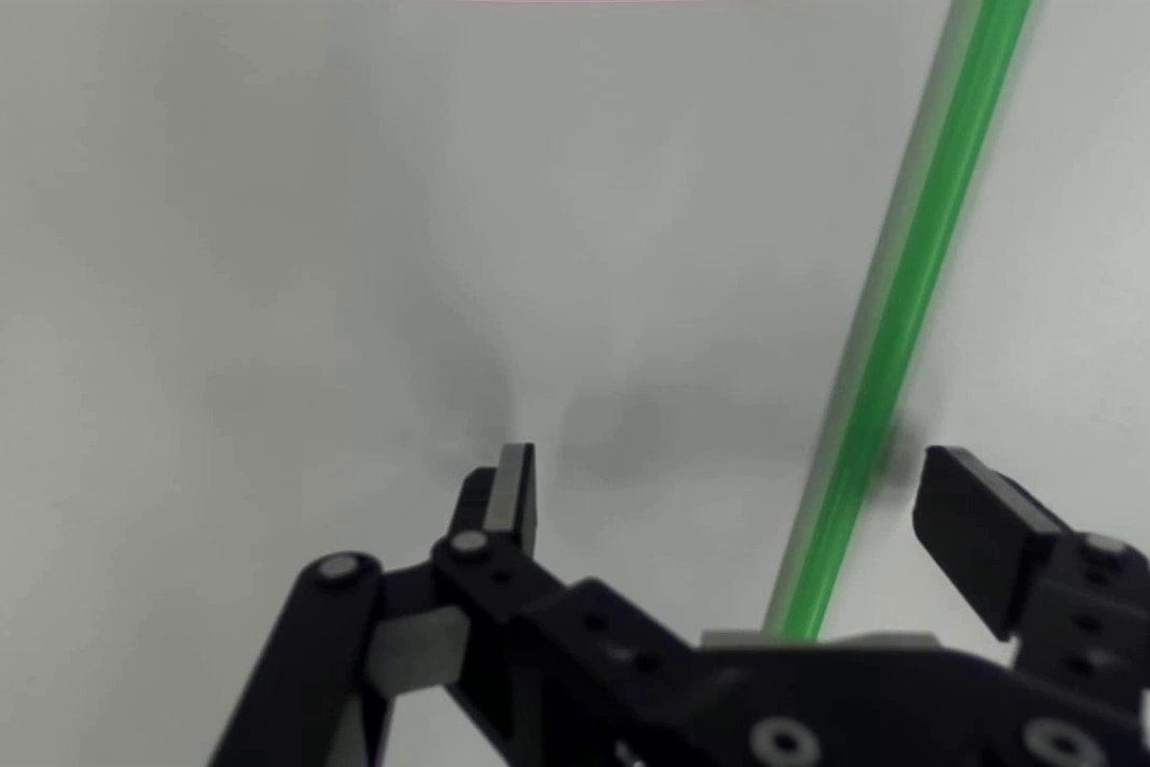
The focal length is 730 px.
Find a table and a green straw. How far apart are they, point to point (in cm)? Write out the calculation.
Table: at (122, 266), depth ≈ 15.6 cm
Green straw: at (906, 308), depth ≈ 15.3 cm
Offset in the image plane ≈ 16.7 cm
Depth offset = 15.6 - 15.3 = 0.3 cm
Straight-line distance = √(offset in the image plane² + depth offset²) = √(16.7² + 0.3²) = 16.7 cm
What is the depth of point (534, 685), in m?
0.094
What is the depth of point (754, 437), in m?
0.164
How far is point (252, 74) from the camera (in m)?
0.143
